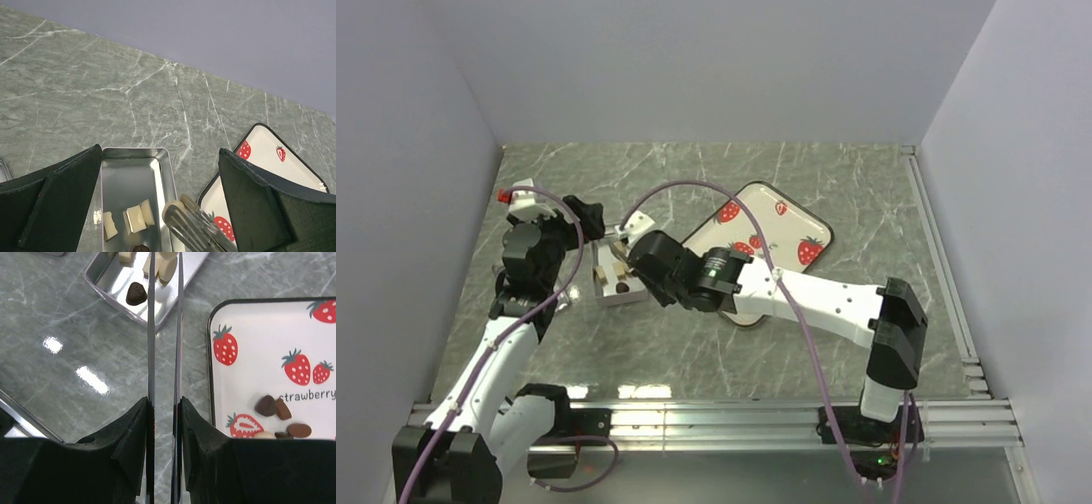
Determine the left-right offset of the strawberry-printed tray located at <252, 330> from the fingertips. Answer in millimetres. Should be 134 mm right.
How far is it from the fingertips to the cream chocolate located at <168, 266> in millimetres? It's 233 mm.
